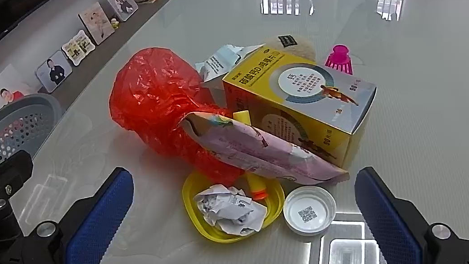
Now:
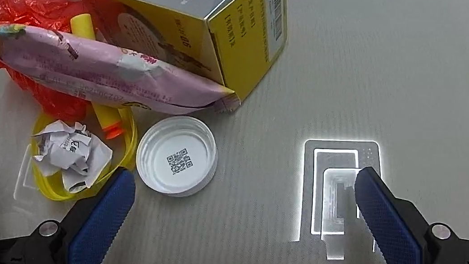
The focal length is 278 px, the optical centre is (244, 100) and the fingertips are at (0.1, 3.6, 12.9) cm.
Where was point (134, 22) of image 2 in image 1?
[283, 122]
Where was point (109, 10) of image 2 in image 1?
[258, 108]
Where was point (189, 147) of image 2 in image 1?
[313, 205]
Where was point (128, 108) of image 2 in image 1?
[276, 179]
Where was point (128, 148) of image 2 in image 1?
[274, 206]
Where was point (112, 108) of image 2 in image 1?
[264, 178]
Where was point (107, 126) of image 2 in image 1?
[257, 191]
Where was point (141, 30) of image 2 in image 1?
[286, 128]
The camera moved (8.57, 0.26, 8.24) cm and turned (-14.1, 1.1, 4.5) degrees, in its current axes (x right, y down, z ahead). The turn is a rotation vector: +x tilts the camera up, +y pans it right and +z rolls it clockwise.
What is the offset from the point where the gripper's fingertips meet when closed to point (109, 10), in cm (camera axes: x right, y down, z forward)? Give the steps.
In image 1: (258, 108)
Lens distortion: too large to triangulate
Estimated depth ~ 14.2 cm
Right of the camera ~ -7.9 cm
Down from the camera ~ -5.3 cm
Offset = (right, down, depth) - fingertips = (-7.9, -5.3, 14.2) - (0.1, 3.6, 12.9) = (-8.0, -8.9, 1.3) cm
Would closing now pinch that exact spot? no
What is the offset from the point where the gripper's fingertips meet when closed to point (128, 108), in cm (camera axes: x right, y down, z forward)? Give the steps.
In image 1: (276, 179)
Lens distortion: small
With the camera's turn undone = (276, 179) rotated by (14.1, -1.1, -4.5) degrees = (273, 106)
Parallax in x = 273 - 128 = 145 px
Pixels from centre = 273 - 244 = 29 px
Depth = (focal length * move right - pixels from centre * move ahead) / parallax = (278 * 8.57 - 29 * 8.24) / 145 = (2382.46 - 238.96) / 145 = 2143.5 / 145 = 14.8 cm
Right of the camera ~ -6.6 cm
Down from the camera ~ 0.5 cm
Offset = (right, down, depth) - fingertips = (-6.6, 0.5, 14.8) - (0.1, 3.6, 12.9) = (-6.7, -3.1, 1.9) cm
Would closing now pinch that exact spot? no
